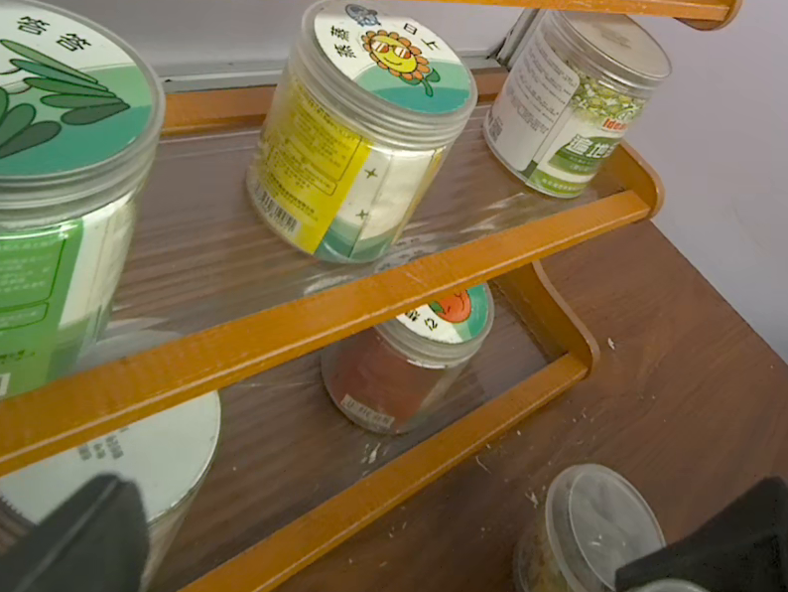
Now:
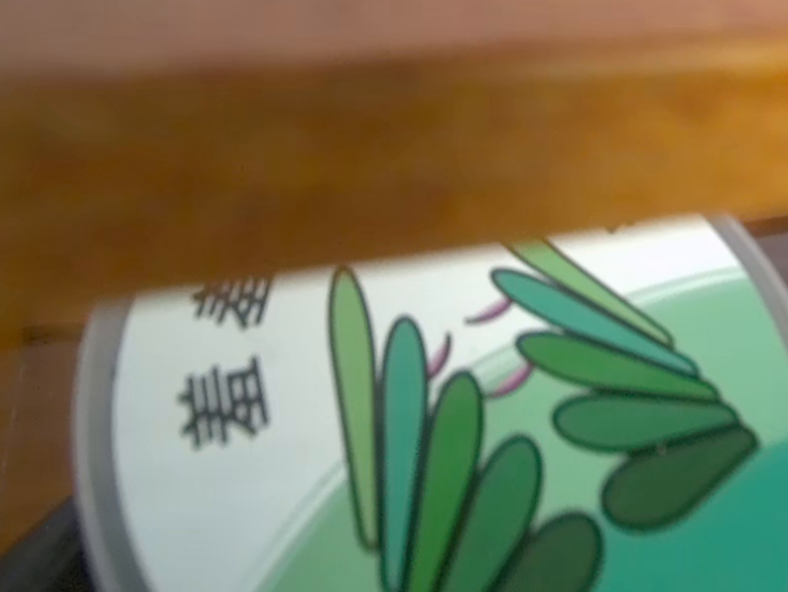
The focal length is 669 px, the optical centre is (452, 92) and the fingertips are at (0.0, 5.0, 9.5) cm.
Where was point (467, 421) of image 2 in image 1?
[1, 99]
